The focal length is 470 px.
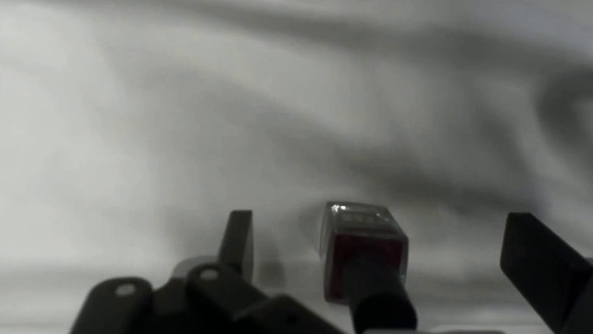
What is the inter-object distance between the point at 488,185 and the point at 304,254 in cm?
8.1

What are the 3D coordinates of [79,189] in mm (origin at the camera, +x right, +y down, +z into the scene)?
(-91, 9, 197)

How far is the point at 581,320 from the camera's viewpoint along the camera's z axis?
9.2 cm

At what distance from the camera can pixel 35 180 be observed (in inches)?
7.76

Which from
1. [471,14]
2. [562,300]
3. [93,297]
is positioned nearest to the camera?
[93,297]

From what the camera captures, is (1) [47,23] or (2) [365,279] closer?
(2) [365,279]

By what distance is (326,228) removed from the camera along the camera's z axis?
17.9 centimetres

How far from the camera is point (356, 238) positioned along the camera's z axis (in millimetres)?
160

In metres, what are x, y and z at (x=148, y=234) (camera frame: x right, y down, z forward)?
(-0.063, 0.029, 0.200)

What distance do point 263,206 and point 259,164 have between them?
0.058ft

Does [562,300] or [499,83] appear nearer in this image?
[562,300]

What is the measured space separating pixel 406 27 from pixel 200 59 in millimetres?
82

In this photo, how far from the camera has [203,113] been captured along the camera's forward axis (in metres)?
0.191

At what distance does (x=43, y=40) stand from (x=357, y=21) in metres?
0.126

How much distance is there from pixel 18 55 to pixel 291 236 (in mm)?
134

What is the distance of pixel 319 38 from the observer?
0.185 m

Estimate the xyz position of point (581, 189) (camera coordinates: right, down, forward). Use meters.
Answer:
(0.115, 0.009, 0.191)

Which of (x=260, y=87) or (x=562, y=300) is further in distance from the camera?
(x=260, y=87)

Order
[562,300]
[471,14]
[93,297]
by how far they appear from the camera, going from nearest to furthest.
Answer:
[93,297]
[562,300]
[471,14]

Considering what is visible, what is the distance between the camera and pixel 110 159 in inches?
7.68

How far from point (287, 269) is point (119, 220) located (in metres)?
0.074

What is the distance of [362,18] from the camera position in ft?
0.603

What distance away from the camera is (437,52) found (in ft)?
0.607
